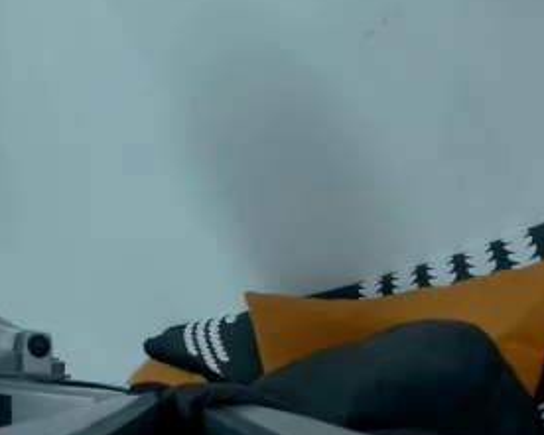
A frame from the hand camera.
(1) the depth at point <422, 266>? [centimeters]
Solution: 53.7 cm
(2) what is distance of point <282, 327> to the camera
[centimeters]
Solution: 58.1 cm
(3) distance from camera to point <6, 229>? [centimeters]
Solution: 107.8 cm
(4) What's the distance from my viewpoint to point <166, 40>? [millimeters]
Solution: 491 mm
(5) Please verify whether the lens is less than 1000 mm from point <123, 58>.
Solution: yes
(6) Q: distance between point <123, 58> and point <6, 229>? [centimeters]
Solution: 118.4 cm
